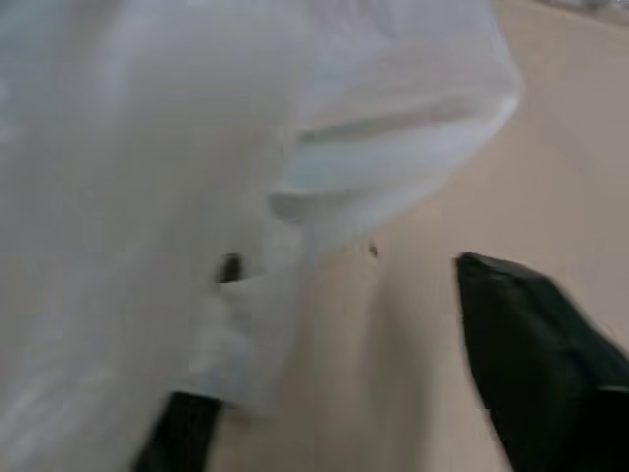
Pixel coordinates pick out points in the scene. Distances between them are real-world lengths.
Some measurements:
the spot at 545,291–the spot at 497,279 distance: 0.9 centimeters
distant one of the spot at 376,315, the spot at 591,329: The spot at 376,315
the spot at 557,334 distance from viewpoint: 6.1 centimeters
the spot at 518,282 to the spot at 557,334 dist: 1.2 centimeters
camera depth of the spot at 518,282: 7.1 centimeters
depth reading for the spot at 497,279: 7.5 centimeters
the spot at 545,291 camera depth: 6.8 centimeters
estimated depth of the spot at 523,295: 6.8 centimeters
